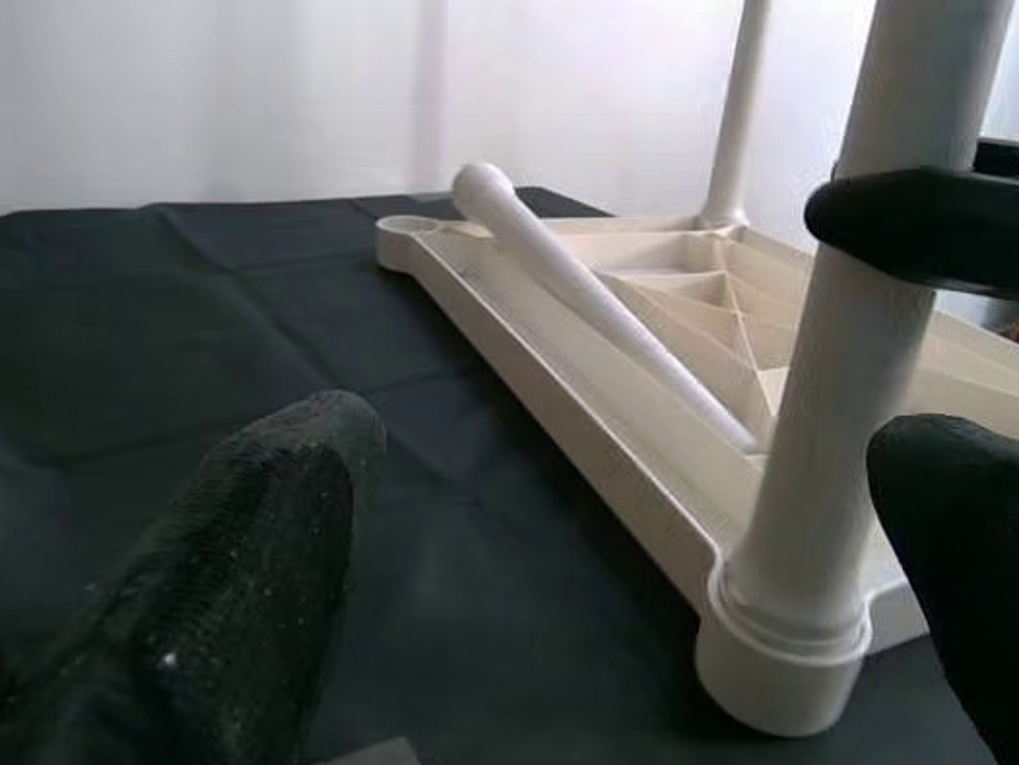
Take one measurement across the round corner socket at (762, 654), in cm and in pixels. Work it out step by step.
Real size ≈ 4.5 cm
Edge pixels: (700, 634), (852, 685)
Apparent size = √((852 - 700)² + (685 - 634)²) = 160 px
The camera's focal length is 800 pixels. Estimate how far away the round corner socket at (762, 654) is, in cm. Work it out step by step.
Depth = focal length · real size / apparent size = 800 · 4.5 / 160 = 22.5 cm
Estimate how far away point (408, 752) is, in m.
0.212
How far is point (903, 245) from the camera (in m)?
0.169
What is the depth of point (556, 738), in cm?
22.2
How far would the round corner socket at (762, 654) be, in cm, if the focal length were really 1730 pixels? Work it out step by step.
Depth = focal length · real size / apparent size = 1730 · 4.5 / 160 = 48.7 cm
